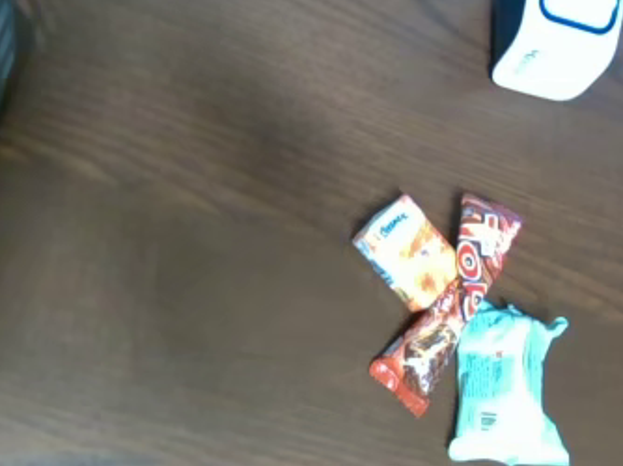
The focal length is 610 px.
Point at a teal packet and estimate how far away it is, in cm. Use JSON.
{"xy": [506, 433], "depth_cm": 45.6}
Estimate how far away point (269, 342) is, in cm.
43.8
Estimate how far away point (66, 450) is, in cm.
39.1
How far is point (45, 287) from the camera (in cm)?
40.7
